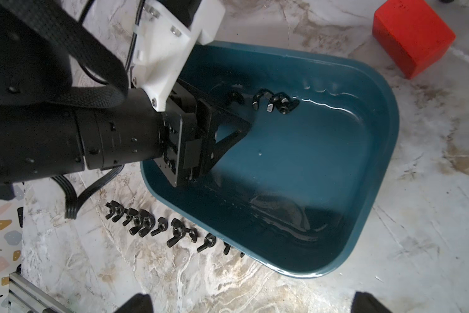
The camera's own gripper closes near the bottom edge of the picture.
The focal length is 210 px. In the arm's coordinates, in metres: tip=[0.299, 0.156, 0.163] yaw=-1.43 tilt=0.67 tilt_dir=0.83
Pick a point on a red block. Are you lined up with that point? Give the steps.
Red block: pixel (412, 33)
Going straight down, the gripper lands at: (314, 241)
Gap right in the image ≈ 0.080 m
Gap up in the image ≈ 0.165 m
Image right, in the arm's axes = (cos(yaw), sin(yaw)) = (cos(-1.43), sin(-1.43)) = (0.140, -0.990)
Image up, in the arm's axes = (-sin(yaw), cos(yaw)) = (0.990, 0.140)
Move = gap right * image right + gap up * image up = 0.080 * (0.140, -0.990) + 0.165 * (0.990, 0.140) = (0.175, -0.056) m
New position = tip + move = (0.299, 0.156) + (0.175, -0.056) = (0.474, 0.100) m
Distance to move = sqrt(0.175^2 + (-0.056)^2) = 0.184 m
Lined up (within 0.02 m)? 0.184 >= 0.02, so no
